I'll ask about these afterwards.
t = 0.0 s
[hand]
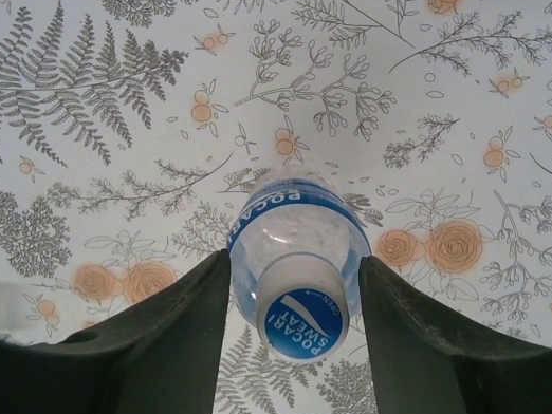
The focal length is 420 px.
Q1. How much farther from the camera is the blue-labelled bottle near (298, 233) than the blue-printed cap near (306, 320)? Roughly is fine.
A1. Close to 3 centimetres.

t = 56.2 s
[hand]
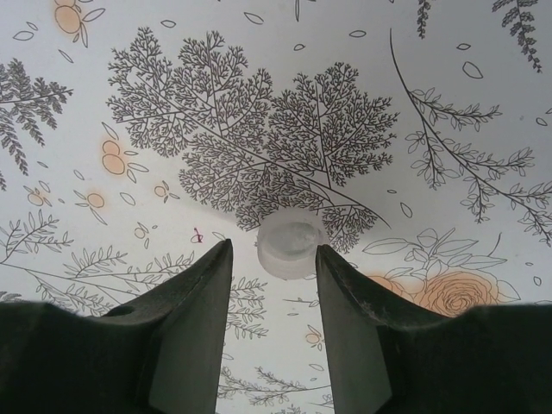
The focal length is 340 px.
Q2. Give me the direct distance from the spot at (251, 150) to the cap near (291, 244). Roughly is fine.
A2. approx 5 centimetres

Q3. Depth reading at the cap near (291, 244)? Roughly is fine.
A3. Roughly 16 centimetres.

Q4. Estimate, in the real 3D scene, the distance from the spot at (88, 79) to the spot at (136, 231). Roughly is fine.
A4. About 7 centimetres apart.

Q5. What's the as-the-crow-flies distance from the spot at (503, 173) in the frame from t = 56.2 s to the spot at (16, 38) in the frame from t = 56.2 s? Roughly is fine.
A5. Around 21 centimetres, point to point.

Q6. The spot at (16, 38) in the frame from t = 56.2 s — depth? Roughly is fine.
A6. That's 14 centimetres.

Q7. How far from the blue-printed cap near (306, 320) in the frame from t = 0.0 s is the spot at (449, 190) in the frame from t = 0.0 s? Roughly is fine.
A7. It comes to 19 centimetres.

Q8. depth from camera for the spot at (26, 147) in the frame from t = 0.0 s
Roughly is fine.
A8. Looks like 28 centimetres.

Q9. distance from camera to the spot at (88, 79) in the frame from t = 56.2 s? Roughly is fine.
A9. About 14 centimetres.

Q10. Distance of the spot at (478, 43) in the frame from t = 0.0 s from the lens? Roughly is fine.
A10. That's 25 centimetres.

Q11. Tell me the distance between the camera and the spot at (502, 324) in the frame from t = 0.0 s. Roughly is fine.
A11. The depth is 29 centimetres.

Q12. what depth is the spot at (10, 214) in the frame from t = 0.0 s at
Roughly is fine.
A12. Roughly 30 centimetres from the viewpoint.

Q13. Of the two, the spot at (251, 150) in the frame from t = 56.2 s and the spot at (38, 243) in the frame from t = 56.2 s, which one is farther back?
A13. the spot at (38, 243) in the frame from t = 56.2 s

